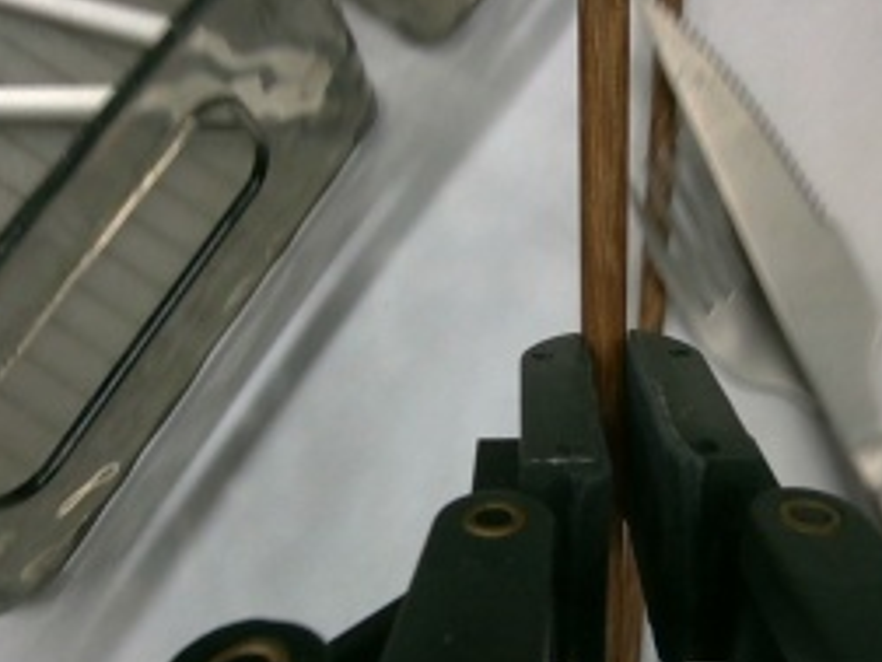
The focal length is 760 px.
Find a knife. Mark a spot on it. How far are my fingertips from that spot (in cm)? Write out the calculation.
Where the fingertips would meet: at (606, 394), depth ≈ 11.4 cm
Knife: at (796, 250), depth ≈ 17.1 cm
Ahead = object depth - fingertip depth = 17.1 - 11.4 = 5.7 cm
Right of the fingertips ≈ 4.8 cm
Down from the fingertips ≈ -2.9 cm
Straight-line distance = √(ahead² + right² + down²) = √(5.7² + 4.8² + (-2.9)²) = 8.0 cm
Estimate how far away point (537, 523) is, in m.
0.069
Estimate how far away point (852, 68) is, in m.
0.195
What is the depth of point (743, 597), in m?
0.073
